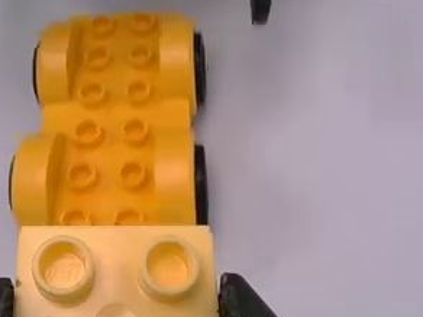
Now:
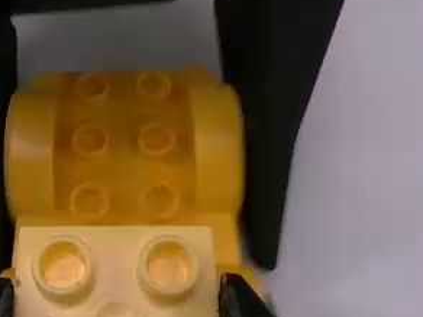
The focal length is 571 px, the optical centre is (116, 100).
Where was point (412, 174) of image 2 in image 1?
[421, 114]
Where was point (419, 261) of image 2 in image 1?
[414, 175]
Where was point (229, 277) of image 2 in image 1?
on the gripper
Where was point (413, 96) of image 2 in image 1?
out of view
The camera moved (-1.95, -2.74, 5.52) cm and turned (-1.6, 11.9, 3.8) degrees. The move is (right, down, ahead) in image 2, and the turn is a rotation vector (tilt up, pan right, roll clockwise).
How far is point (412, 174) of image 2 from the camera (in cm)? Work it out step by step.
Match in image 1: (421, 114)
Lens distortion: small
With the camera's turn undone = (421, 114) rotated by (1.6, -11.9, -3.8) degrees = (282, 83)
Shift in x = 282 - 412 = -130 px
Pixels from centre = 282 - 116 = 166 px
Depth = (focal length × move right - pixels from centre × move ahead) / shift = (571 × (-1.95) - 166 × 5.52) / (-130) = (-1113.45 - 916.32) / (-130) = -2029.77 / (-130) = 15.6 cm
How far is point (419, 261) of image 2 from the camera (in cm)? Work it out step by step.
Match in image 1: (414, 175)
Lens distortion: small
With the camera's turn undone = (414, 175) rotated by (1.6, -11.9, -3.8) degrees = (279, 139)
Shift in x = 279 - 419 = -140 px
Pixels from centre = 279 - 116 = 163 px
Depth = (focal length × move right - pixels from centre × move ahead) / shift = (571 × (-1.95) - 163 × 5.52) / (-140) = (-1113.45 - 899.76) / (-140) = -2013.21 / (-140) = 14.4 cm
